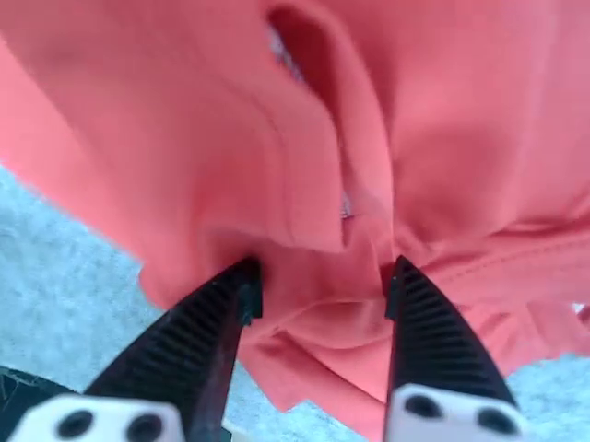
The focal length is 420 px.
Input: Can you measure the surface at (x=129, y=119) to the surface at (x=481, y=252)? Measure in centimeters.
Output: about 11 centimeters
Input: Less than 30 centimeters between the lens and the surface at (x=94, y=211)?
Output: yes
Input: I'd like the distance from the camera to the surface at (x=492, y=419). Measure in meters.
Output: about 0.07 meters
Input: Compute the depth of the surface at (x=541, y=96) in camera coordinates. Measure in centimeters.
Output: about 11 centimeters
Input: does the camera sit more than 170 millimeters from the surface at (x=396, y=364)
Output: no
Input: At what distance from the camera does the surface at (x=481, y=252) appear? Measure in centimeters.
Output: about 13 centimeters
